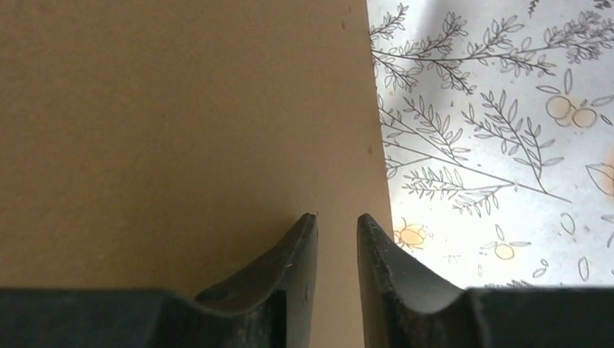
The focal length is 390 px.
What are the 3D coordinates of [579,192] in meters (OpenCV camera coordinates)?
(0.117, 0.008, 0.159)

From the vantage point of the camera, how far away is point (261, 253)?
129mm

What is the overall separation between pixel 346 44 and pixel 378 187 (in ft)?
0.244

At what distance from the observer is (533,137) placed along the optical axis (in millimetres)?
160

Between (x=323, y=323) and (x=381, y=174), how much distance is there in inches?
3.19

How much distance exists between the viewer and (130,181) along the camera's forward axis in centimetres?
9.1

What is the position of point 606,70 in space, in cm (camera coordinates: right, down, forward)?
(11.2, -3.9, 13.7)

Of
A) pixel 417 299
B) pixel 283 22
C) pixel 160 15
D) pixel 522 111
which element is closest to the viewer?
pixel 417 299

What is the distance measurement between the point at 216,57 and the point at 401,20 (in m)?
0.098

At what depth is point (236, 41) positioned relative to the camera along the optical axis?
0.377 ft

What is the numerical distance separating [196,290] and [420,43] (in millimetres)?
135

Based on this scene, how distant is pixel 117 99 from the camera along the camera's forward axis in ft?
0.288

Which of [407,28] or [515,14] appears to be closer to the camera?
[515,14]

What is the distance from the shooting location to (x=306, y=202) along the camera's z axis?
0.149 m

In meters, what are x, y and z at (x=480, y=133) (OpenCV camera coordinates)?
(0.079, -0.018, 0.172)

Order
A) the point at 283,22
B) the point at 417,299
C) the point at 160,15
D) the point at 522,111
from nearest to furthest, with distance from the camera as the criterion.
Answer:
the point at 417,299, the point at 160,15, the point at 283,22, the point at 522,111

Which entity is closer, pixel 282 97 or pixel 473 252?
pixel 282 97

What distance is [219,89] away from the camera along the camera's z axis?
11.1 cm

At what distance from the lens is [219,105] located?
0.111 m

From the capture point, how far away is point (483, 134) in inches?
6.75

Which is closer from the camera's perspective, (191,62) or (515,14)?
(191,62)

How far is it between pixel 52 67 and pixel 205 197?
0.046m

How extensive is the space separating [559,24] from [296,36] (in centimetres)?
9.9
